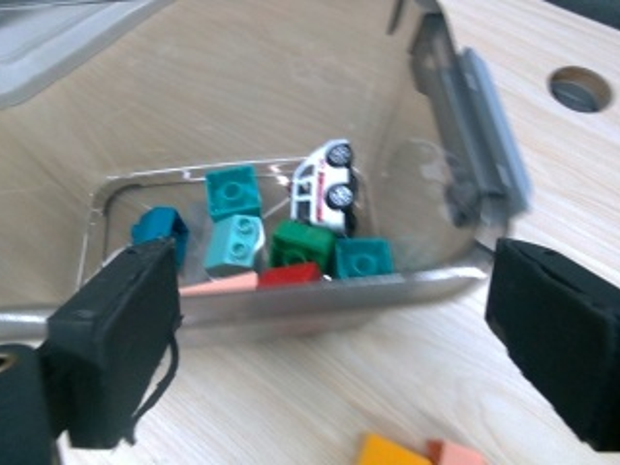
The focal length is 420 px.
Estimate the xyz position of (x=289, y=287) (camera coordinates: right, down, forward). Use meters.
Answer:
(-0.007, 0.017, 0.133)

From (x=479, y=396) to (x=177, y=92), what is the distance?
30.7cm

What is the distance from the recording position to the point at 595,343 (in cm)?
6.8

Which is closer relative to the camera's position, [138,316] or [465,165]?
[138,316]

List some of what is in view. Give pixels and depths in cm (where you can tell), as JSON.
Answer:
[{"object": "green block", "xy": [303, 241], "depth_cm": 23.8}, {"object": "red block", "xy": [291, 274]}, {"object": "white toy car", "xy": [326, 183], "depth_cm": 25.1}]

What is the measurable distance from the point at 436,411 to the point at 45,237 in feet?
0.905

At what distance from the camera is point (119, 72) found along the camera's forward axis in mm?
346

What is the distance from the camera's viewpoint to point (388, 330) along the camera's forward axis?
0.259 m

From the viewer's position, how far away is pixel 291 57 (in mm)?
353

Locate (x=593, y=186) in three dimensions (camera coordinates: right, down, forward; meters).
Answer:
(0.202, -0.032, 0.305)

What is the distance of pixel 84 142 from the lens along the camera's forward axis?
0.316 metres

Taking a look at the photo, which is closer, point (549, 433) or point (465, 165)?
point (465, 165)

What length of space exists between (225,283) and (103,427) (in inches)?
6.44

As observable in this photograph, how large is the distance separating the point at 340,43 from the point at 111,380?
35.4cm

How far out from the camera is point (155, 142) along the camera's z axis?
316 mm

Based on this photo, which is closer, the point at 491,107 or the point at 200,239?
the point at 491,107

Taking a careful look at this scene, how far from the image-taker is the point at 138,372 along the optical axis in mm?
75

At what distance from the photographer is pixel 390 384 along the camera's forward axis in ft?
0.806
